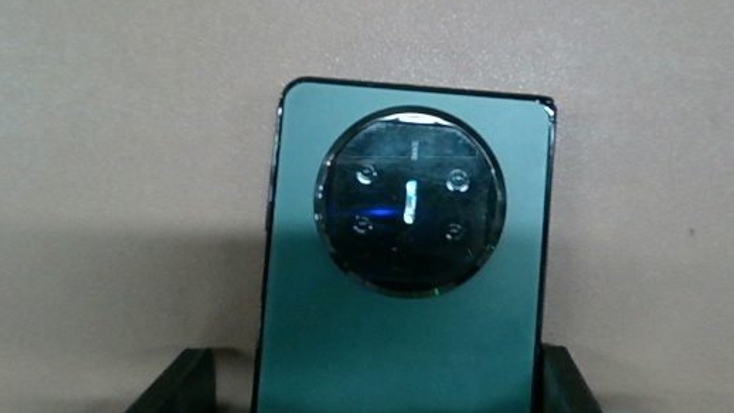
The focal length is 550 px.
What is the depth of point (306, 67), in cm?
14.9
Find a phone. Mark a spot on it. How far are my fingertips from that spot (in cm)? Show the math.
Where the fingertips would meet: pixel (376, 358), depth ≈ 16.4 cm
Phone: pixel (408, 223), depth ≈ 13.5 cm
Ahead = object depth - fingertip depth = 13.5 - 16.4 = -2.9 cm
Right of the fingertips ≈ 1.0 cm
Down from the fingertips ≈ -4.4 cm
Straight-line distance = √(ahead² + right² + down²) = √((-2.9)² + 1.0² + (-4.4)²) = 5.4 cm
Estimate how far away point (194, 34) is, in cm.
14.9
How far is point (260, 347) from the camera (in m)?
0.135
